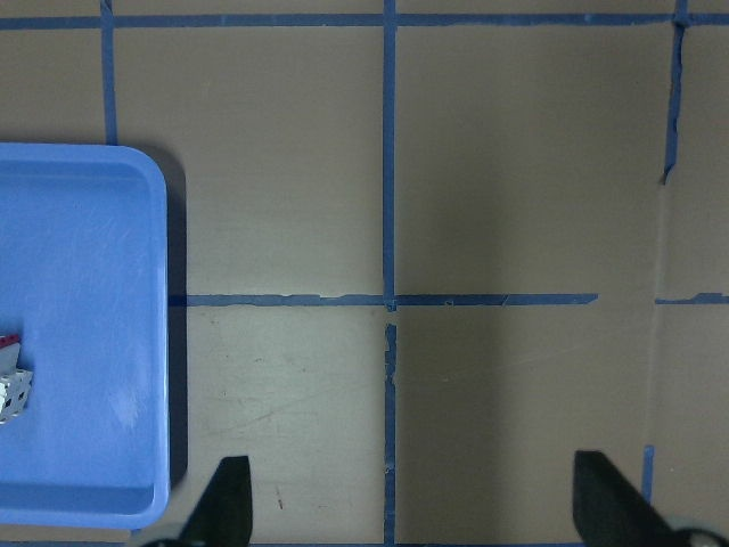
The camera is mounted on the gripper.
Q1. Depth reading at the spot at pixel (685, 207)?
A1. 46.1 centimetres

Q2. How far off is the spot at pixel (499, 482) from whoever took this picture?
A2. 49.2 centimetres

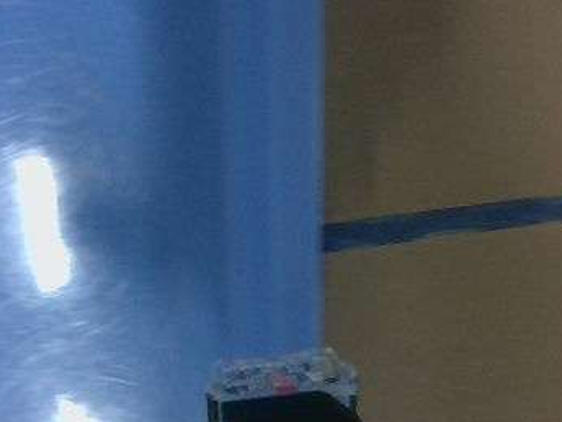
Q3. Depth reading at the spot at pixel (107, 193)?
A3. 26.0 centimetres

Q4. How far off is the spot at pixel (535, 416) from whoever took this picture?
A4. 34.2 centimetres

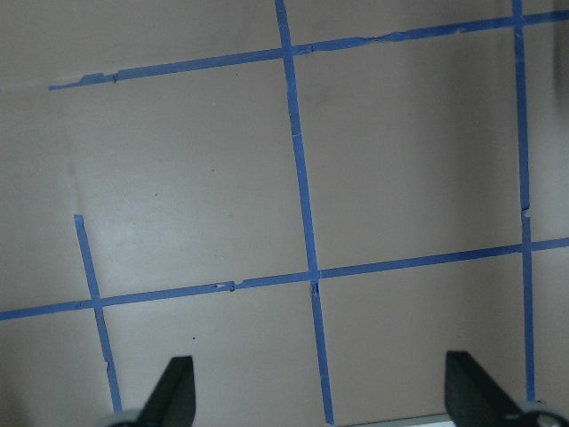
Q5. Depth reading at the spot at pixel (154, 189)?
A5. 44.5 centimetres

Q6. How far off is the spot at pixel (524, 80) from whoever took this picture?
A6. 42.9 centimetres

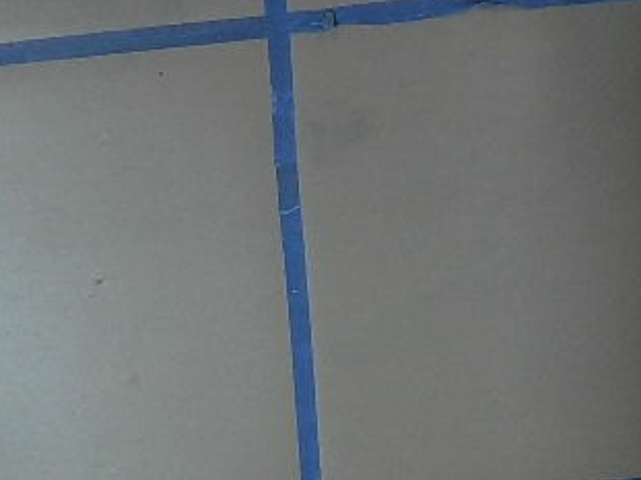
Q7. Depth reading at the spot at pixel (555, 52)?
A7. 45.0 centimetres

Q8. How far off is the spot at pixel (40, 316) from whoever took this picture?
A8. 45.0 centimetres

